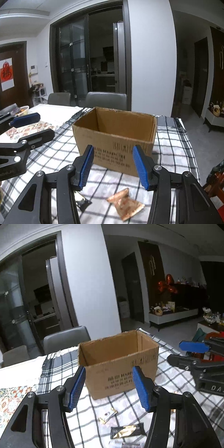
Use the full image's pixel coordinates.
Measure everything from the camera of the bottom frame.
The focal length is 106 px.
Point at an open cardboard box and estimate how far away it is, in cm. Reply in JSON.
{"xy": [119, 362], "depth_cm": 26.7}
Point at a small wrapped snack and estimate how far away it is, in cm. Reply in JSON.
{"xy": [108, 414], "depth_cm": 25.9}
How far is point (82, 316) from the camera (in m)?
1.398
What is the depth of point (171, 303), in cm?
223.8
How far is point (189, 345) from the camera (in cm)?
14.8
